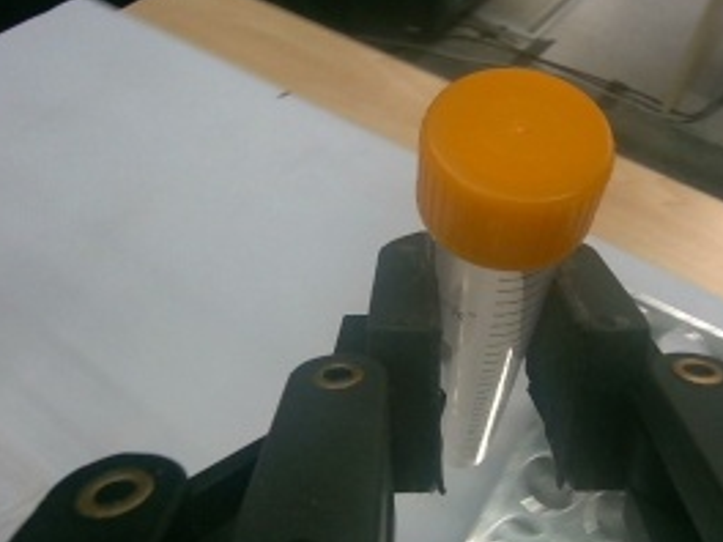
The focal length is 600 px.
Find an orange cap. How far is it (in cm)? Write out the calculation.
Position in the image: (516, 132)
Edges: (509, 266), (521, 70)
Apparent size = sqrt((521 - 509)**2 + (266 - 70)**2) = 196 px
Real size ~ 2.0 cm
Depth = focal length * real size / apparent size = 600 * 2.0 / 196 = 6.1 cm
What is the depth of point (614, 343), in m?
0.073
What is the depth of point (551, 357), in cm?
8.5
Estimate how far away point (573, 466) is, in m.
0.077
